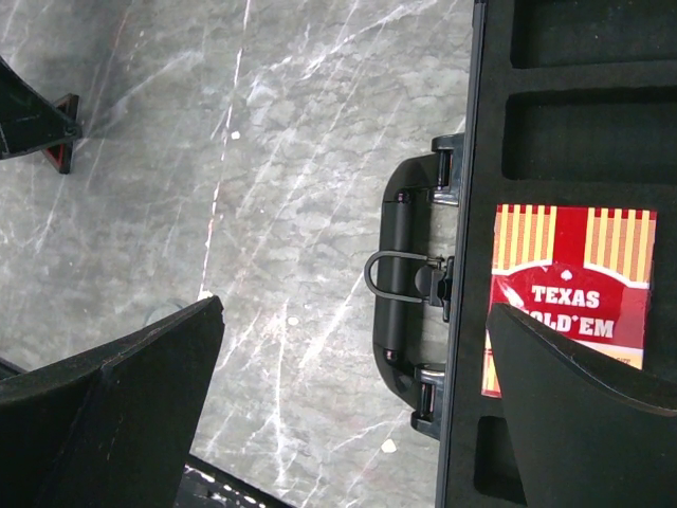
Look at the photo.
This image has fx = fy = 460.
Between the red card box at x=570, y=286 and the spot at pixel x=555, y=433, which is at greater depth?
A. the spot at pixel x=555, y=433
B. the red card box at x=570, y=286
B. the red card box at x=570, y=286
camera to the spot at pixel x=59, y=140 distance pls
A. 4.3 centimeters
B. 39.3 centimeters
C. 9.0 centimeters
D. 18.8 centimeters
B. 39.3 centimeters
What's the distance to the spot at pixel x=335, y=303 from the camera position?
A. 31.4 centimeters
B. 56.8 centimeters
A. 31.4 centimeters
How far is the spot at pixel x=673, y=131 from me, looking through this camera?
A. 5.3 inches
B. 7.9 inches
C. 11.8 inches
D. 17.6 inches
B. 7.9 inches
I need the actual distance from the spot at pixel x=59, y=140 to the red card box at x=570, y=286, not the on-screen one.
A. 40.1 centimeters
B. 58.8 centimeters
A. 40.1 centimeters
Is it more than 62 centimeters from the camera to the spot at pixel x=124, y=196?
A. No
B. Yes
A. No
